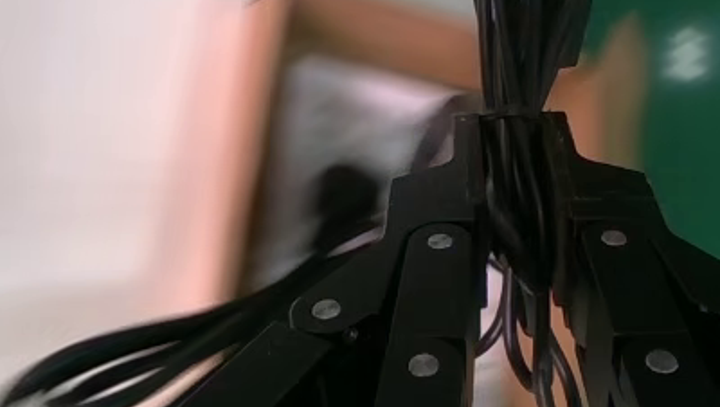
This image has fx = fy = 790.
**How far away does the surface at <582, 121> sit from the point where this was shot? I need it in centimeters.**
43.9 centimeters.

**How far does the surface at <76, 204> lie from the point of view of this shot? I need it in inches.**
13.8 inches.

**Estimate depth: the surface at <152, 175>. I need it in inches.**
14.5 inches.

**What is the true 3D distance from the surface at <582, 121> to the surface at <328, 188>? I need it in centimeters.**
15.1 centimeters.

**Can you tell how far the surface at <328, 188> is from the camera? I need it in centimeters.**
40.8 centimeters.

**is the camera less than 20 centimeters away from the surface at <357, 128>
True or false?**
False.

